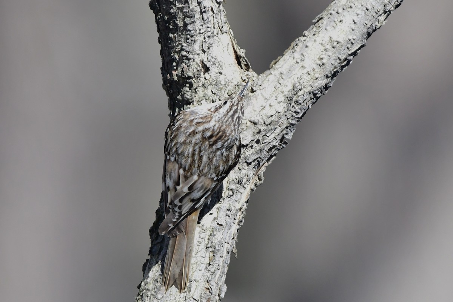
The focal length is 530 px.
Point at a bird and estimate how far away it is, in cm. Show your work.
Position in the image: (194, 175)
Edge pixels: (165, 291), (249, 79)
Size in pixels = √((249 - 165)² + (291 - 79)²) = 228 px
Real size ≈ 12.3 cm
Distance = focal length × real size / size in pixels = 530 × 12.3 / 228 = 28.6 cm
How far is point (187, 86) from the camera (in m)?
0.292
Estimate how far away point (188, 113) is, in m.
0.293
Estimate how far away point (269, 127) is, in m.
0.288
